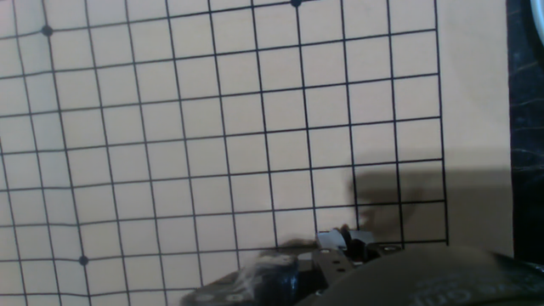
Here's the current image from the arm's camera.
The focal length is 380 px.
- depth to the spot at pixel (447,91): 20.5 centimetres
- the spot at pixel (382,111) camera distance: 21.0 centimetres
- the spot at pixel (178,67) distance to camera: 21.9 centimetres
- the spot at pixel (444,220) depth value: 21.4 centimetres
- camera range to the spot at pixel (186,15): 21.5 centimetres
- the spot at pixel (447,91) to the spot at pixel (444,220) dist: 7.0 centimetres
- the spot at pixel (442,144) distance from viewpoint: 20.8 centimetres
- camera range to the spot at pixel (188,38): 21.6 centimetres
